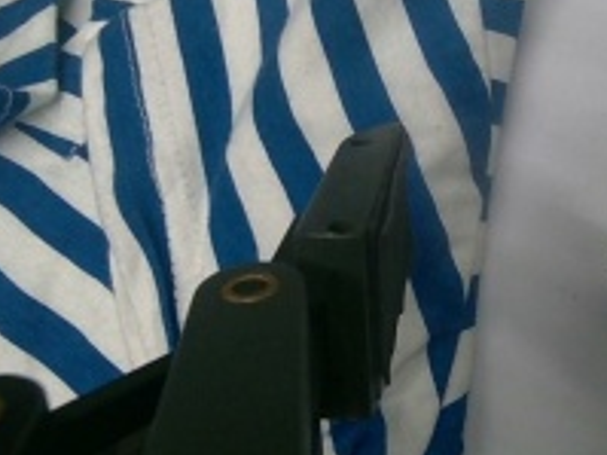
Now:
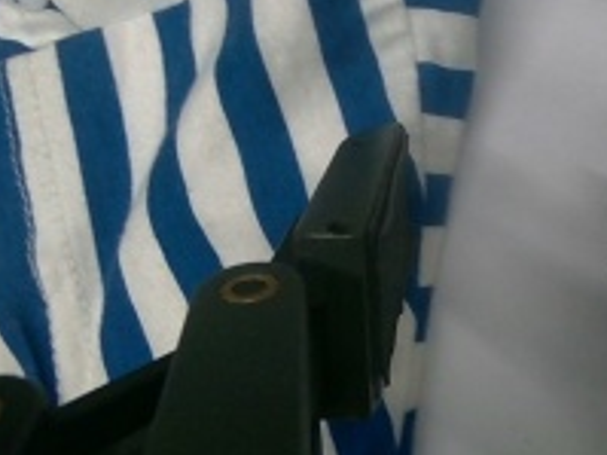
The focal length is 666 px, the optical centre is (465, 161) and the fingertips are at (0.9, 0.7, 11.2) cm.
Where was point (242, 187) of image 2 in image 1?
[335, 95]
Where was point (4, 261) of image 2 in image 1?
[128, 166]
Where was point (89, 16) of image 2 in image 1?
out of view
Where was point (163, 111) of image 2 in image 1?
[258, 45]
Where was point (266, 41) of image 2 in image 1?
out of view
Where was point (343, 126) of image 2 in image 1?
[416, 45]
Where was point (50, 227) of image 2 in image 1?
[164, 140]
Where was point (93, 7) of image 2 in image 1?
out of view
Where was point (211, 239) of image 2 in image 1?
[311, 141]
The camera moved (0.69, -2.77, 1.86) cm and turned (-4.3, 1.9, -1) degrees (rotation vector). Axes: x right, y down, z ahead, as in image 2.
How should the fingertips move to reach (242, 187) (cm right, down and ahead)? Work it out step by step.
Same point in image 1: (335, 95)
Lens distortion: small
Corrected for the turn = (335, 95) rotated by (4.3, -1.9, 1) degrees = (312, 41)
Disparity in y = 41 - 187 = -146 px
Pixels from centre = 41 - 161 = -120 px
Depth = (focal length * move down - pixels from centre * move ahead) / disparity = (666 * (-2.77) - (-120) * 1.86) / (-146) = (-1844.82 - (-223.2)) / (-146) = -1621.62 / (-146) = 11.1 cm
Right of the camera = (x - centre x) * depth / focal length = (242 - 465) * 11.1 / 666 = -3.7 cm
Down from the camera = (y - centre y) * depth / focal length = (187 - 161) * 11.1 / 666 = 0.4 cm
Offset = (right, down, depth) - fingertips = (-3.7, 0.4, 11.1) - (0.9, 0.7, 11.2) = (-4.6, -0.3, -0.1) cm
Between the fingers? maybe
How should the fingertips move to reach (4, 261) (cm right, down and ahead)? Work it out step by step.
Same point in image 1: (128, 166)
Lens distortion: small
Corrected for the turn = (128, 166) rotated by (4.3, -1.9, 1) degrees = (99, 109)
Disparity in y = 109 - 261 = -152 px
Pixels from centre = 109 - 161 = -52 px
Depth = (focal length * move down - pixels from centre * move ahead) / disparity = (666 * (-2.77) - (-52) * 1.86) / (-152) = (-1844.82 - (-96.72)) / (-152) = -1748.1 / (-152) = 11.5 cm
Right of the camera = (x - centre x) * depth / focal length = (4 - 465) * 11.5 / 666 = -8.0 cm
Down from the camera = (y - centre y) * depth / focal length = (261 - 161) * 11.5 / 666 = 1.7 cm
Offset = (right, down, depth) - fingertips = (-8.0, 1.7, 11.5) - (0.9, 0.7, 11.2) = (-8.9, 1.0, 0.3) cm
Between the fingers? no
